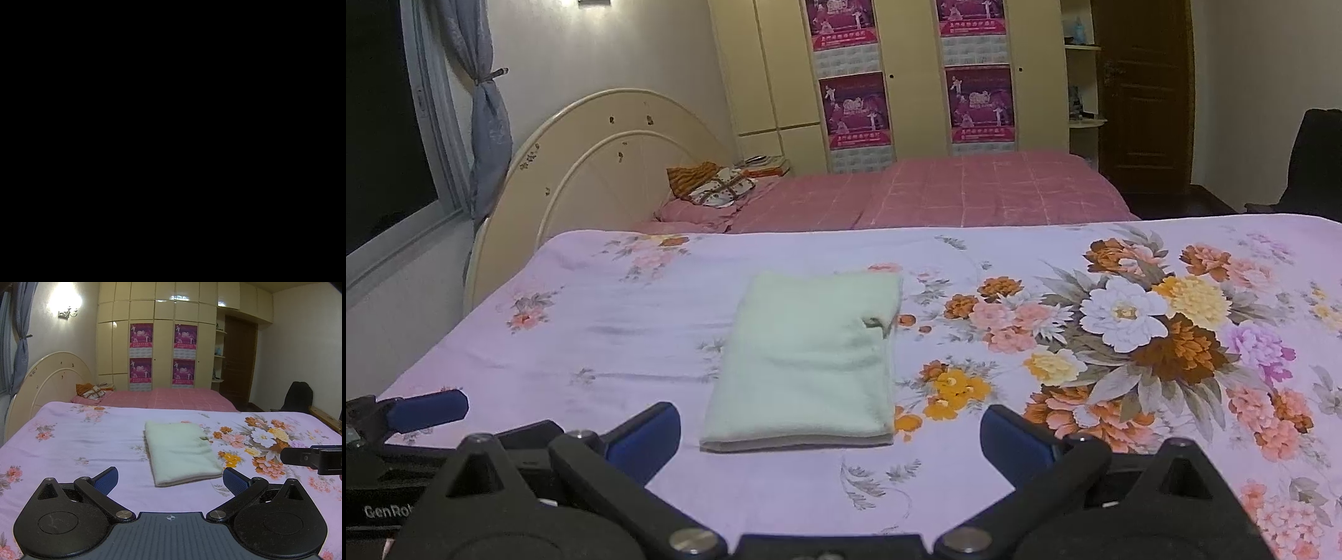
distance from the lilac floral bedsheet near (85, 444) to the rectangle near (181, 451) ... 30.4 cm
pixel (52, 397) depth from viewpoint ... 117.9 cm
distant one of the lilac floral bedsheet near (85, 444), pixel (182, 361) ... Pixel (182, 361)
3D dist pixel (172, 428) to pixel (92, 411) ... 39.4 cm
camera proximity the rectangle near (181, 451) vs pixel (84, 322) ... The rectangle near (181, 451)
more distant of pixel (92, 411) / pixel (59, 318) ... Pixel (59, 318)
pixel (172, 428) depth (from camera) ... 54.2 cm
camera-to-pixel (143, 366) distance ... 243.2 cm
